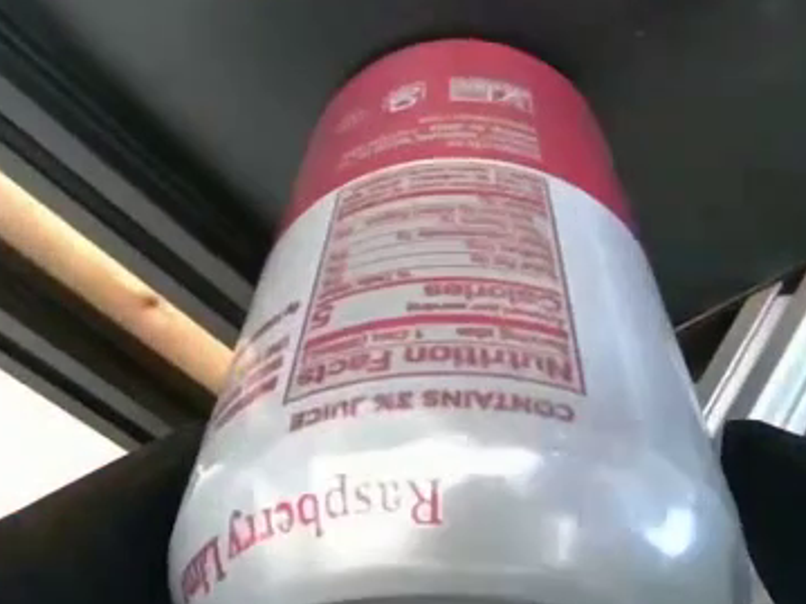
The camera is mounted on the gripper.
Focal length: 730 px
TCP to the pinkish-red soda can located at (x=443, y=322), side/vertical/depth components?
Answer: 0.6 cm left, 3.0 cm up, 2.4 cm back.
